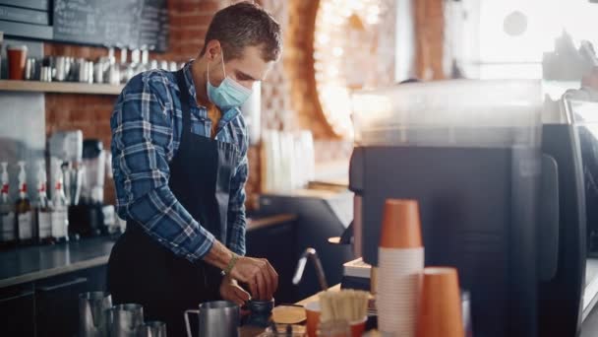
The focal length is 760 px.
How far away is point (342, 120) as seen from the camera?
579 cm

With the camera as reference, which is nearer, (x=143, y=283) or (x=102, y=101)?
(x=143, y=283)

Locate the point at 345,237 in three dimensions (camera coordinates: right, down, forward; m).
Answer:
(0.13, 0.19, 2.06)

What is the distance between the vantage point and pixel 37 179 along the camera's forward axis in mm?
3537

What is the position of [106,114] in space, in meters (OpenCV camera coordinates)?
(-1.03, -0.29, 4.04)

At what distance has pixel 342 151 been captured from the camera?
6125mm

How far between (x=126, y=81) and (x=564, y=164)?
254 centimetres

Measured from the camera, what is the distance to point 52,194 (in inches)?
139

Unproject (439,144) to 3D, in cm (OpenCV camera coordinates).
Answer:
(31, -5, 168)

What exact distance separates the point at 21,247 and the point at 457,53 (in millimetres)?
5877

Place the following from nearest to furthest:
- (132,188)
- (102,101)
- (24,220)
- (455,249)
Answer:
(455,249) < (132,188) < (24,220) < (102,101)

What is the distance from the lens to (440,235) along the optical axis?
162 centimetres

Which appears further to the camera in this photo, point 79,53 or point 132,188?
point 79,53

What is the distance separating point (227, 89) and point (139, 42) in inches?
70.6

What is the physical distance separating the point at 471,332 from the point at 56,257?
2097 millimetres

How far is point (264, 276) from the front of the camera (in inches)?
84.4

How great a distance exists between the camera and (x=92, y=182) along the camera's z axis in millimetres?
3752

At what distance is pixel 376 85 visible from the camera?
648cm

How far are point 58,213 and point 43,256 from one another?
33 cm

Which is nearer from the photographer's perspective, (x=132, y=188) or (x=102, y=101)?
(x=132, y=188)

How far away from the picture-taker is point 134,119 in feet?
7.66

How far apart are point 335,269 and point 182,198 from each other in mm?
2090

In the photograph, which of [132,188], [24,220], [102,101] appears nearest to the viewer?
[132,188]
